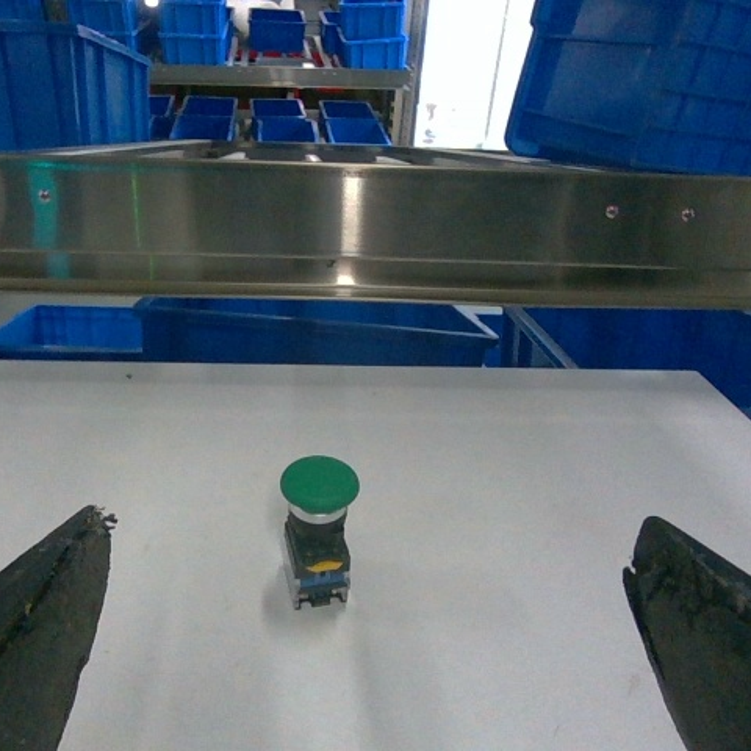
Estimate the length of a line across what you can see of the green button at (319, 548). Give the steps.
Physical size ~ 8.0 cm
Endpoints: (319, 456), (319, 606)
Apparent size = 606 - 456 = 150 px
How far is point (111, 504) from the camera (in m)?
0.390
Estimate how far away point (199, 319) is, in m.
0.808
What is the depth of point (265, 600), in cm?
32.7
